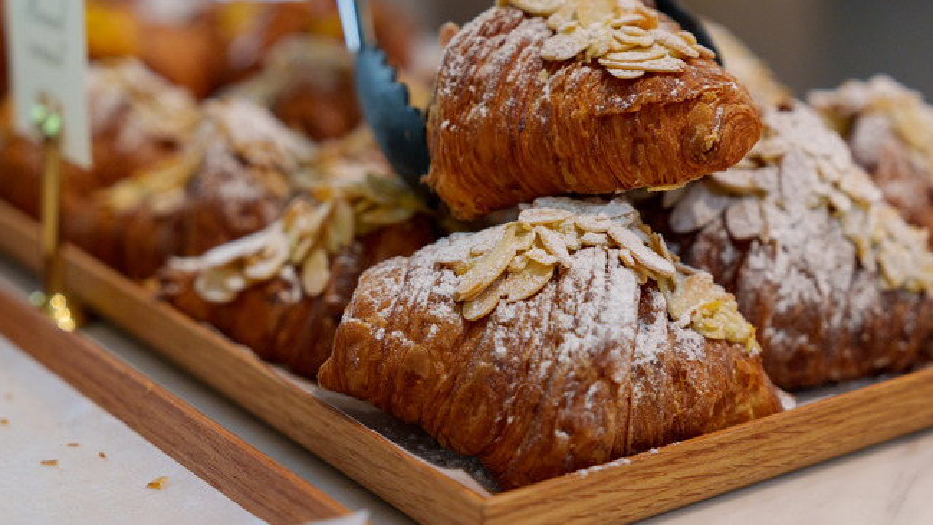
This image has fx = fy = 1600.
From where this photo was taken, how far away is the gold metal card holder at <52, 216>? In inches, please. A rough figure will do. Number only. 26
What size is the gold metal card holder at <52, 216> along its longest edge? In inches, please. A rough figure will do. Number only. 4
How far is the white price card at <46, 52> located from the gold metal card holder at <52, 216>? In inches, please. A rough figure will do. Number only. 3
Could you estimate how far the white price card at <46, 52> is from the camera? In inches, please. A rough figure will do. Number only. 25
